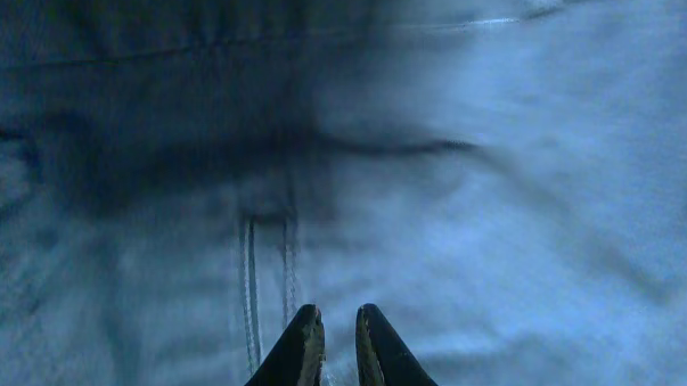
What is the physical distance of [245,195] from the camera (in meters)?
0.132

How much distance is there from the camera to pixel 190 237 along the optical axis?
0.424 feet

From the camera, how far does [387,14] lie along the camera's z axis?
133 millimetres

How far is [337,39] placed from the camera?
13.0 cm

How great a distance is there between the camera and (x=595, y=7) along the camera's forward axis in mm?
161

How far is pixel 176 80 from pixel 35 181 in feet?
0.171

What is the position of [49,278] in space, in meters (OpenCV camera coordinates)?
(-0.095, 0.028, 0.118)

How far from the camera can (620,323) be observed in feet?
0.697

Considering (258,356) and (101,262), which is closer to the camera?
(101,262)

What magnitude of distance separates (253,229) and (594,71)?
16.8 cm

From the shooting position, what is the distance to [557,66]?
163mm

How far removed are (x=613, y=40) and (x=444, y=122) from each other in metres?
0.095

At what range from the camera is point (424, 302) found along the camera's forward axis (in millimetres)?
169

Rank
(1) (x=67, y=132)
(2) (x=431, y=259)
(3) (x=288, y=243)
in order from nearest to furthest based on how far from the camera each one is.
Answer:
1. (1) (x=67, y=132)
2. (3) (x=288, y=243)
3. (2) (x=431, y=259)

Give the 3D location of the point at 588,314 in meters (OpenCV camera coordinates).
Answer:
(0.137, 0.068, 0.206)

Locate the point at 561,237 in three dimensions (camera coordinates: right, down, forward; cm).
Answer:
(11.1, 2.3, 18.9)

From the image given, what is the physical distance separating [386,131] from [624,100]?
129mm

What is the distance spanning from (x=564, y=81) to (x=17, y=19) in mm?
201

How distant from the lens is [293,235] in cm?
14.1

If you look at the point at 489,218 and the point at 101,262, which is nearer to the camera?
the point at 101,262

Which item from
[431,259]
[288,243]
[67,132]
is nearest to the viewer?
[67,132]

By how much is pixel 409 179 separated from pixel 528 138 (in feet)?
0.201
